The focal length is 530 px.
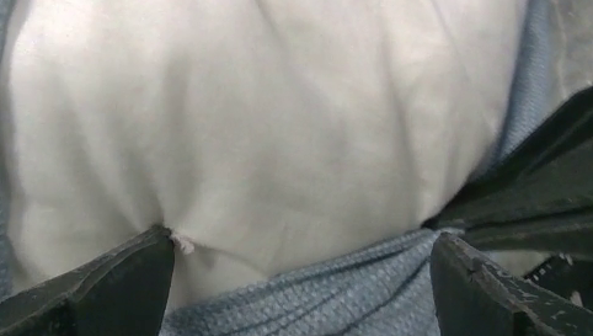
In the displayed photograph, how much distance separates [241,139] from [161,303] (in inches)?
1.91

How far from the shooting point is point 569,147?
0.570ft

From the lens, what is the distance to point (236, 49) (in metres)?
0.124

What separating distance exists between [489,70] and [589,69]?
12.06 inches

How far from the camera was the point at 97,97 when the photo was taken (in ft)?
0.391

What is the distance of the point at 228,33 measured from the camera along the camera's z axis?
0.122m

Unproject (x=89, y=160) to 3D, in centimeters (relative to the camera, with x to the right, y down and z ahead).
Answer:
(-4.7, -0.2, 12.3)

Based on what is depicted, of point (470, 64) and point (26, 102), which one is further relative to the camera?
point (470, 64)

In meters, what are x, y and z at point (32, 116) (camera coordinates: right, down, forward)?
(-0.058, -0.011, 0.120)

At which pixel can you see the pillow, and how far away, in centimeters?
(268, 62), 12.8 centimeters

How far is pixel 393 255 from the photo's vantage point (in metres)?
0.165

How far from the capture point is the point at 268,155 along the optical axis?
0.440ft

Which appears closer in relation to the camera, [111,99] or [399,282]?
[111,99]

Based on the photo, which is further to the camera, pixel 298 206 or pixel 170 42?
pixel 298 206

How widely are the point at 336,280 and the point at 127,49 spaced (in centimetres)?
8.7

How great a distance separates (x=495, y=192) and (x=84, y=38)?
130 millimetres

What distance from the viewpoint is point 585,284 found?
37.8 cm

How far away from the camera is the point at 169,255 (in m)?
0.143
